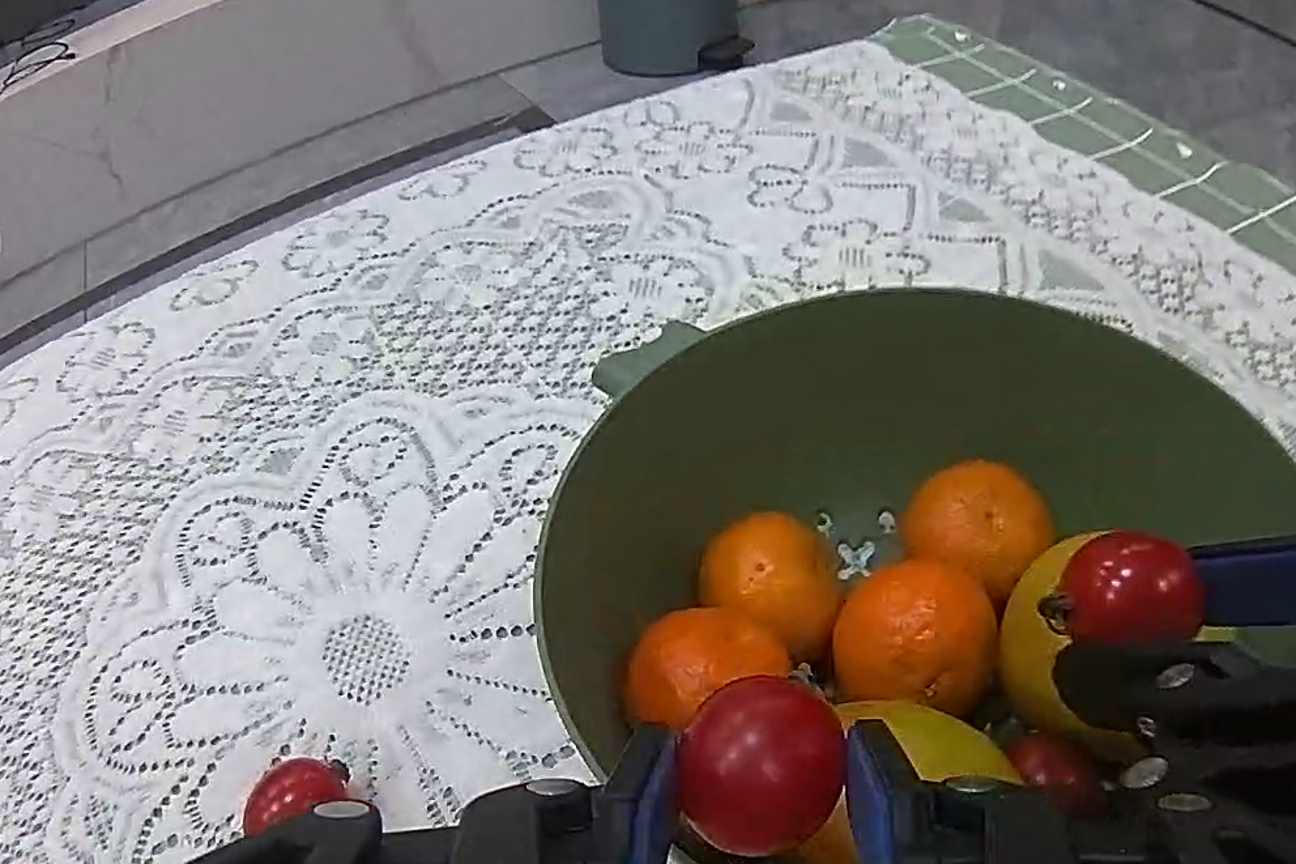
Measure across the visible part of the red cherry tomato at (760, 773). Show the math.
True size ≈ 2.9 cm
Edge pixels: (760, 676), (760, 855)
Size in the image = 855 - 676 = 179 px
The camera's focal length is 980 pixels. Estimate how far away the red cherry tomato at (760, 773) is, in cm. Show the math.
Distance = focal length · true size / size in the image = 980 · 2.9 / 179 = 15.9 cm
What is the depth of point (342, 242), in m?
0.462
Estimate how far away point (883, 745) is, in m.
0.135
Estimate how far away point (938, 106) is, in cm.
55.2
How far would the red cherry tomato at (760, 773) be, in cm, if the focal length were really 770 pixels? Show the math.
Distance = focal length · true size / size in the image = 770 · 2.9 / 179 = 12.5 cm
